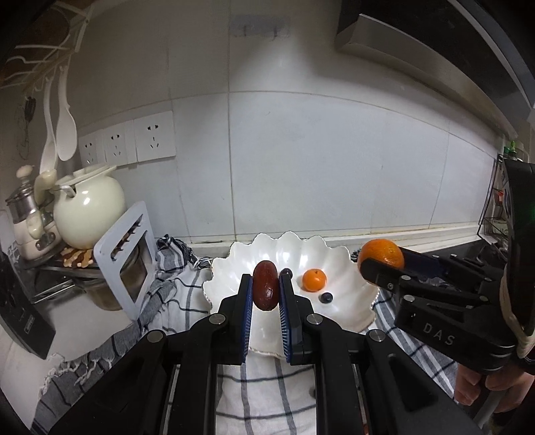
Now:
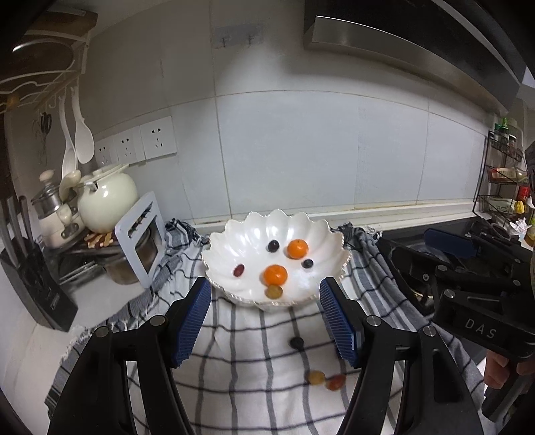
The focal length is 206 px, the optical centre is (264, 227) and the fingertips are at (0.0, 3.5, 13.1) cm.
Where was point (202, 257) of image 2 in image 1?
[201, 285]
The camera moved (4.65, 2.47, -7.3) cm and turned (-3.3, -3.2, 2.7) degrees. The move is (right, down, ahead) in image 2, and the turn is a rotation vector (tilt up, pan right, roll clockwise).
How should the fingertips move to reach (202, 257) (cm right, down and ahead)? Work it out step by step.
In image 1: (201, 285)
Lens distortion: too large to triangulate
Estimated depth ≈ 37.2 cm
Right of the camera ≈ -11.7 cm
Down from the camera ≈ 5.7 cm
From the fingertips = (right, down, depth) - fingertips = (-11.7, 5.7, 37.2) - (0.0, 3.5, 13.1) = (-11.7, 2.2, 24.1) cm
Between the fingers? no
